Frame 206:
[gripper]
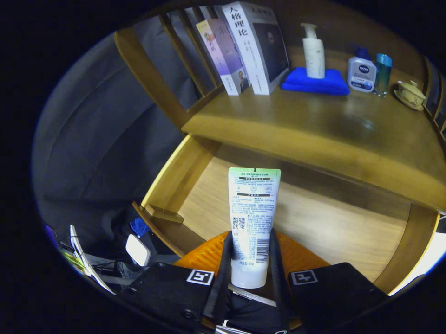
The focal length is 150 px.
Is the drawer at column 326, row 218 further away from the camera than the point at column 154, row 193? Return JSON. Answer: {"estimate": false}
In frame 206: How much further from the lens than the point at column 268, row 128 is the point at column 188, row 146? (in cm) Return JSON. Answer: {"estimate_cm": 9.0}
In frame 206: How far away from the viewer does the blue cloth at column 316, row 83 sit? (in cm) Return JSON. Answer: {"estimate_cm": 21.1}
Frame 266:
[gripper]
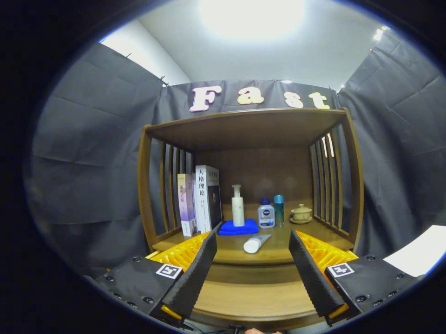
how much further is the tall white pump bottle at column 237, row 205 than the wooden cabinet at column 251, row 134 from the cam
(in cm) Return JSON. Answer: {"estimate_cm": 7.1}
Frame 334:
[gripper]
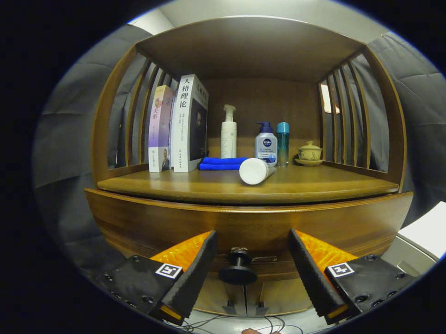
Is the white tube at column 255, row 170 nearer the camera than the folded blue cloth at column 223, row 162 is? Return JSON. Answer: {"estimate": true}
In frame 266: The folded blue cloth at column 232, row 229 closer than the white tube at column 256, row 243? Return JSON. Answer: {"estimate": false}
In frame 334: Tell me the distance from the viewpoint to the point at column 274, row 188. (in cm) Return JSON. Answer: {"estimate_cm": 18.1}
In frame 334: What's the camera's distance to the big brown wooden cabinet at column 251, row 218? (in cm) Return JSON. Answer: {"estimate_cm": 13.2}
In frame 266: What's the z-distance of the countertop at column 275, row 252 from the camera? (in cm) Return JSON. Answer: {"estimate_cm": 29.7}
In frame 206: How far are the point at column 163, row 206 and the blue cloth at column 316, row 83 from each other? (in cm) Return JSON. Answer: {"estimate_cm": 41.9}
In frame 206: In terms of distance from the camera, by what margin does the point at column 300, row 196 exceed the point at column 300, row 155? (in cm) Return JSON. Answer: {"estimate_cm": 7.8}
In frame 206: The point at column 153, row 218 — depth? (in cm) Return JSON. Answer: {"estimate_cm": 23.2}
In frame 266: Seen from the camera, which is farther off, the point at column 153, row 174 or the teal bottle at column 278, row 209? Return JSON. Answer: {"estimate": "point at column 153, row 174"}
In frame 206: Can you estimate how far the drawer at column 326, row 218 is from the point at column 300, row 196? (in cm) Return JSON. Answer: {"estimate_cm": 6.9}
